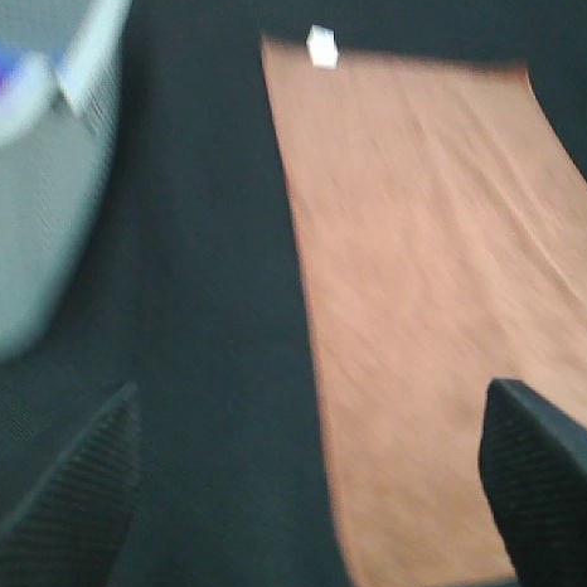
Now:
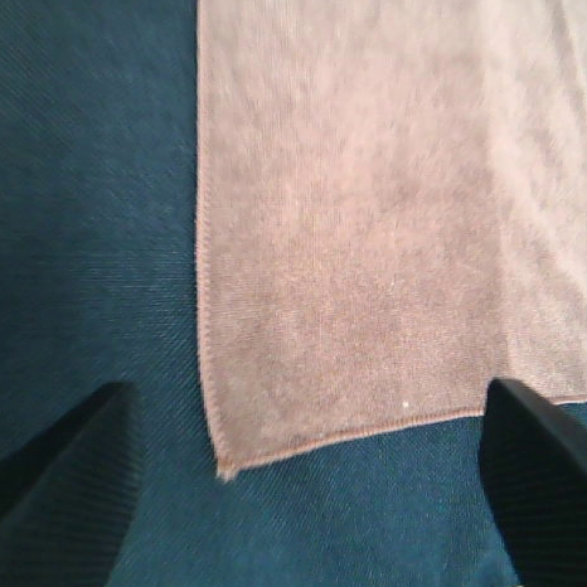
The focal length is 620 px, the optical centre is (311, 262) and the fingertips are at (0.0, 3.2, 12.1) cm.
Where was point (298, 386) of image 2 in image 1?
[417, 551]
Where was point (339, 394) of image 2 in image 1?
[449, 558]
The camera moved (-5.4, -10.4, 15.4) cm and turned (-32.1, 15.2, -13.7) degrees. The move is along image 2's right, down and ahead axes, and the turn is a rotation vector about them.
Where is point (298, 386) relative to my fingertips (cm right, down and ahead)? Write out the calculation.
Match in image 1: (417, 551)
Lens distortion: small
Corrected for the turn = (417, 551) rotated by (32.1, -15.2, 13.7) degrees = (222, 182)
Disparity in y = 182 - 386 = -204 px
Pixels from centre = 182 - 262 = -80 px
Depth = (focal length * move down - pixels from centre * move ahead) / disparity = (620 * (-10.4) - (-80) * 15.4) / (-204) = (-6448 - (-1232)) / (-204) = -5216 / (-204) = 25.6 cm
Right of the camera = (x - centre x) * depth / focal length = (298 - 311) * 25.6 / 620 = -0.5 cm
Down from the camera = (y - centre y) * depth / focal length = (386 - 262) * 25.6 / 620 = 5.1 cm
From the fingertips = (right, down, depth) - fingertips = (-0.5, 5.1, 25.6) - (0.0, 3.2, 12.1) = (-0.5, 1.9, 13.5) cm
Between the fingers? no
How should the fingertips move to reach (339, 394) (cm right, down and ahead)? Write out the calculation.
Match in image 1: (449, 558)
Lens distortion: small
Corrected for the turn = (449, 558) rotated by (32.1, -15.2, 13.7) degrees = (248, 193)
Disparity in y = 193 - 394 = -201 px
Pixels from centre = 193 - 262 = -69 px
Depth = (focal length * move down - pixels from centre * move ahead) / disparity = (620 * (-10.4) - (-69) * 15.4) / (-201) = (-6448 - (-1062.6)) / (-201) = -5385.4 / (-201) = 26.8 cm
Right of the camera = (x - centre x) * depth / focal length = (339 - 311) * 26.8 / 620 = 1.2 cm
Down from the camera = (y - centre y) * depth / focal length = (394 - 262) * 26.8 / 620 = 5.7 cm
From the fingertips = (right, down, depth) - fingertips = (1.2, 5.7, 26.8) - (0.0, 3.2, 12.1) = (1.2, 2.5, 14.7) cm
Between the fingers? no
